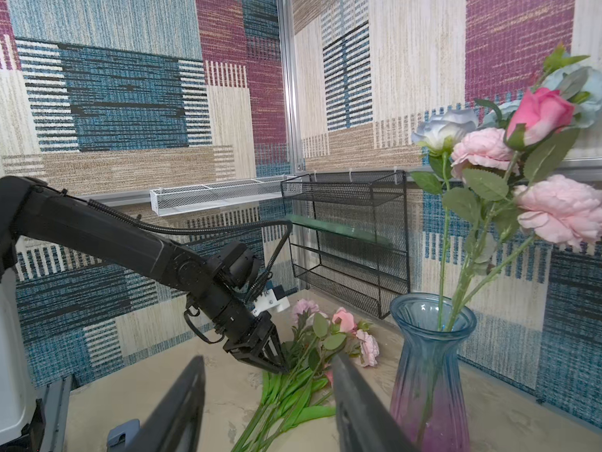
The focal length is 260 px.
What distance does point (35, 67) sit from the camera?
0.495m

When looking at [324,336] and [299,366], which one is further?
[324,336]

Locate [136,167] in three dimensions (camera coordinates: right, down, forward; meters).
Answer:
(-0.428, -0.142, 0.635)

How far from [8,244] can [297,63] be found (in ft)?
2.781

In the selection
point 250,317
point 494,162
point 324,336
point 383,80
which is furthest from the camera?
point 383,80

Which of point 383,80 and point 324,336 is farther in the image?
point 383,80

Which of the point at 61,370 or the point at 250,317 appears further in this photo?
the point at 61,370

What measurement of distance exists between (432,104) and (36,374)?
3.486ft

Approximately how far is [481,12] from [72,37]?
825mm

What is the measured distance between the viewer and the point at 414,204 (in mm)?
675

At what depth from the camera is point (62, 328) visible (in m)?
0.577

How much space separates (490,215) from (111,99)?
0.775 m

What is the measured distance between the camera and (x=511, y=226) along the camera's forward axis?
0.346 meters

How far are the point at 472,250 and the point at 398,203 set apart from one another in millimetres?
329

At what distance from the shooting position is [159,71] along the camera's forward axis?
64.3 cm

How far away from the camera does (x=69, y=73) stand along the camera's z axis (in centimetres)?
53.0

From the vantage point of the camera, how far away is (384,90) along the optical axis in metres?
0.667

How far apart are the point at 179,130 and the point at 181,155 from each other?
62 millimetres

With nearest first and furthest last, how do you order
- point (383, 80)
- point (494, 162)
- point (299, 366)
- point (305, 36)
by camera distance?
point (494, 162) → point (299, 366) → point (383, 80) → point (305, 36)

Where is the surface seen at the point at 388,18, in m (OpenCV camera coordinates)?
(0.194, -0.440, 0.623)

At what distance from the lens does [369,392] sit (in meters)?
0.079

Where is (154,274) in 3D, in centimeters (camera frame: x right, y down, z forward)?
(-21.9, 6.7, 36.9)

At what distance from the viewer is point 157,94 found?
0.647 metres
